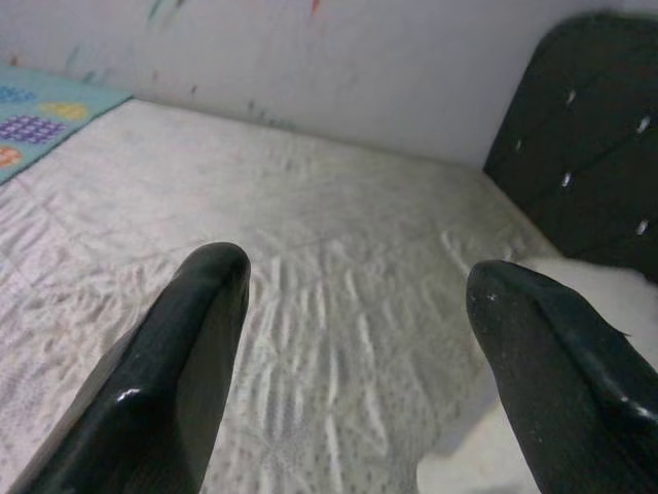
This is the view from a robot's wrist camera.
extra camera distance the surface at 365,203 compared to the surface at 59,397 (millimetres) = 600
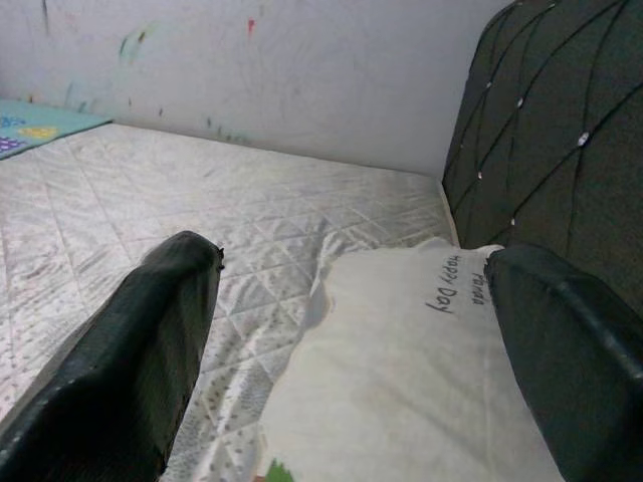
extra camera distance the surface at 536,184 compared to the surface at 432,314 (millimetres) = 145
